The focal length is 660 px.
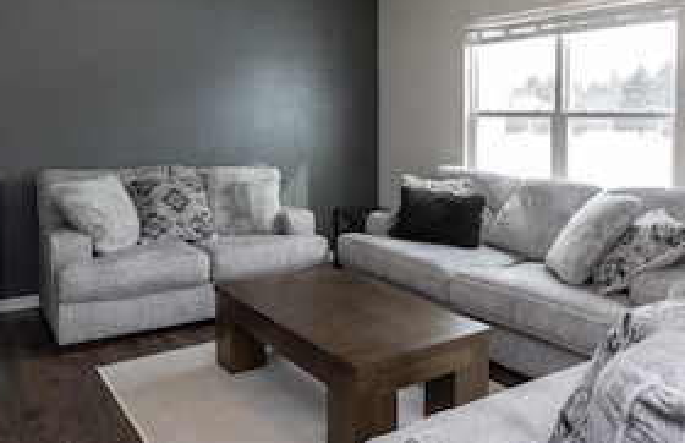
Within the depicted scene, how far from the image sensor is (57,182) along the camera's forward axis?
4296 mm

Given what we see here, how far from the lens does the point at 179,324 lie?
410cm

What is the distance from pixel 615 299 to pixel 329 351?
4.55ft

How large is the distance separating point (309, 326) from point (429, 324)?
486 millimetres

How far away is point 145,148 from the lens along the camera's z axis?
16.0 feet

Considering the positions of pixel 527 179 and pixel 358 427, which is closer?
pixel 358 427

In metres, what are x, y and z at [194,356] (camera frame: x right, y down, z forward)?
(-0.76, 0.69, 3.62)

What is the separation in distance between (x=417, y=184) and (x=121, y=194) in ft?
6.21

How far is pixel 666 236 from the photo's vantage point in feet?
9.88

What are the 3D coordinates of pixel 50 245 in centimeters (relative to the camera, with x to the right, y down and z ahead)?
(-165, 12, 394)

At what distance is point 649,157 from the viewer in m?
3.73

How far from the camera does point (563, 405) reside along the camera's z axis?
1.59m

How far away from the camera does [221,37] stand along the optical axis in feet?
16.5

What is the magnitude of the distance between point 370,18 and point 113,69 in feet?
7.41

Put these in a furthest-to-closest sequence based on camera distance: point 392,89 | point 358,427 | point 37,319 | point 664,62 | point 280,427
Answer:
point 392,89 → point 37,319 → point 664,62 → point 280,427 → point 358,427

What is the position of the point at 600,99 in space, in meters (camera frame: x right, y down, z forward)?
(1.64, -0.78, 4.00)

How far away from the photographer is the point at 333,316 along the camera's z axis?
283 cm

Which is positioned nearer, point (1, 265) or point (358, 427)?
point (358, 427)

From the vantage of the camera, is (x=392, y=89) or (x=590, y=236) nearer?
(x=590, y=236)

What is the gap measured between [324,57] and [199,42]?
1098mm

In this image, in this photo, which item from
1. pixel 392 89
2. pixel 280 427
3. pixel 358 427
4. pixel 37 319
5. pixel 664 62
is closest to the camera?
pixel 358 427

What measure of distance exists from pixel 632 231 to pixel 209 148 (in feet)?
10.4

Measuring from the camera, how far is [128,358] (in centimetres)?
363
